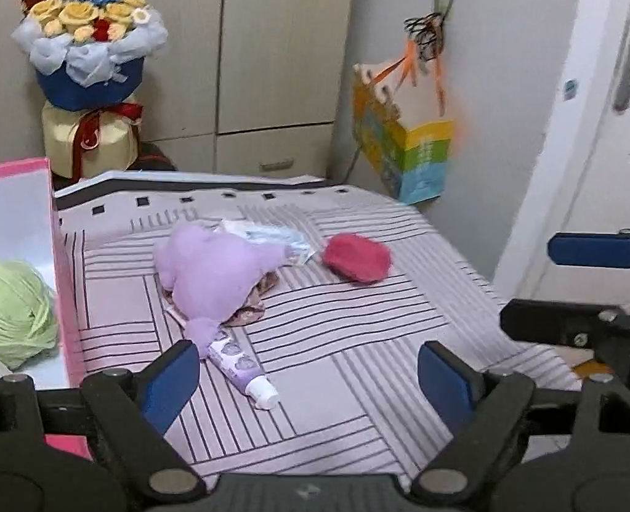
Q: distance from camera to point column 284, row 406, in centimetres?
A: 31.8
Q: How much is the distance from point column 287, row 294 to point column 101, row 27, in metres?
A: 0.539
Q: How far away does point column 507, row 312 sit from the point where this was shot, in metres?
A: 0.182
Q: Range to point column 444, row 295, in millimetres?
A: 454
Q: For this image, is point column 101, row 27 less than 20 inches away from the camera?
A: No
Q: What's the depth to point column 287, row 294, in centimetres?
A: 40.9
